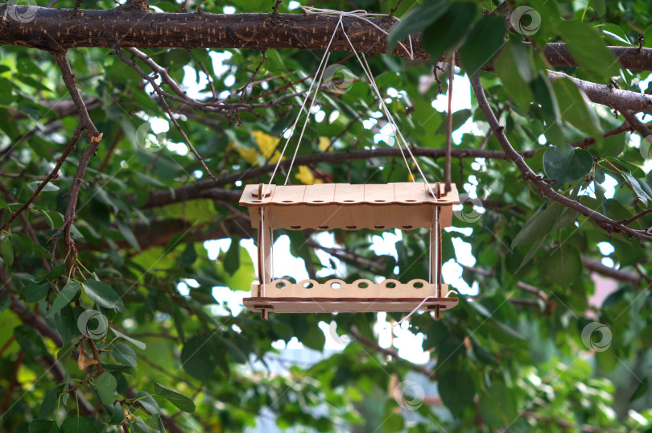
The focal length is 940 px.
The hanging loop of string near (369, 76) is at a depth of 1.13 m.
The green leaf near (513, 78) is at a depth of 0.88 m.
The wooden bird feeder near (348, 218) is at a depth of 1.20 m.
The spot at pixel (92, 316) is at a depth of 1.12 m.
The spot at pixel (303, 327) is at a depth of 1.69 m.
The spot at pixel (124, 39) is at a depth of 1.22 m.
